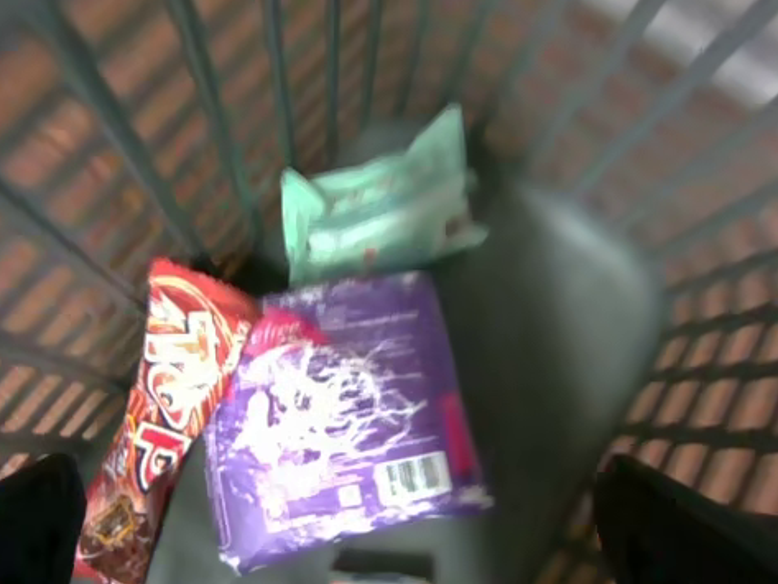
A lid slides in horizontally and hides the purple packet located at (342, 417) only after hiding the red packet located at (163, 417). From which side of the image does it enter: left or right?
Left.
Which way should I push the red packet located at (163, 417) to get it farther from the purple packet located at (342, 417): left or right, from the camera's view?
Left.
